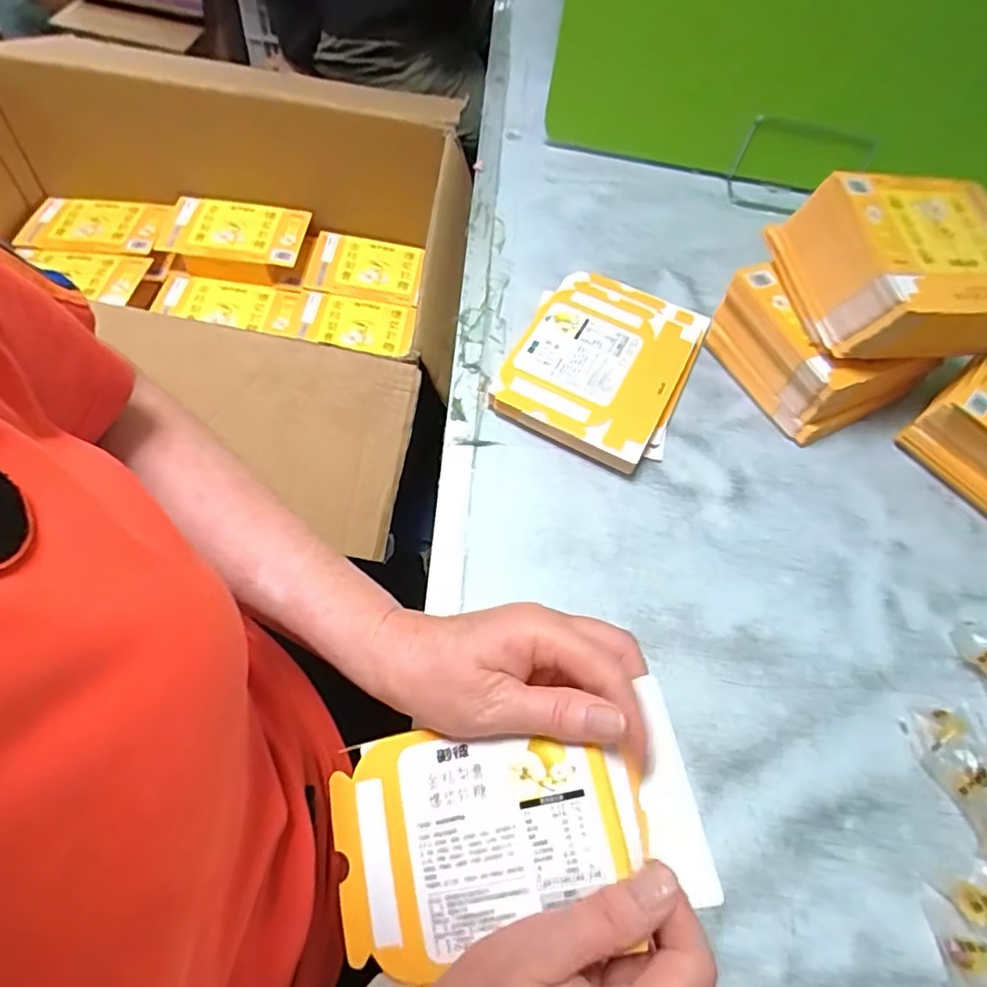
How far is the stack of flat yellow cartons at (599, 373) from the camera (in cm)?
55.7
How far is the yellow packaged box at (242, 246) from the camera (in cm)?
79.1
